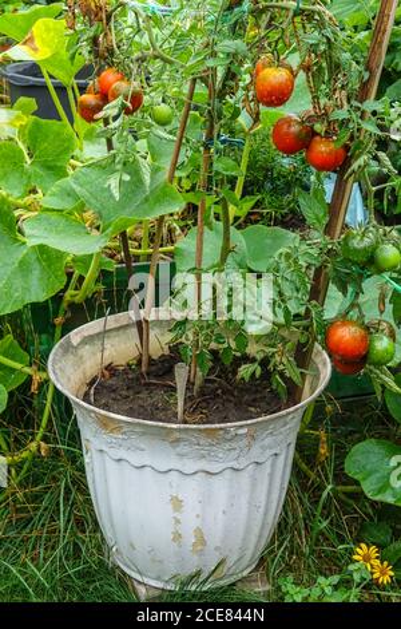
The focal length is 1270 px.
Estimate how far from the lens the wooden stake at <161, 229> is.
1.68 metres
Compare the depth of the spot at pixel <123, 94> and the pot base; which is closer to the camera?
the spot at pixel <123, 94>
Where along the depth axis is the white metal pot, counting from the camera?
1.63 metres
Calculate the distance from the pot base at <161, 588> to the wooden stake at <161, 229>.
0.49 metres
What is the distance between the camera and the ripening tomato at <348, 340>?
1.53 metres
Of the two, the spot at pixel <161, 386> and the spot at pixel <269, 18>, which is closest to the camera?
the spot at pixel <269, 18>
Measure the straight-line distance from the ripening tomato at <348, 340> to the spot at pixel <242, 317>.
0.16 metres
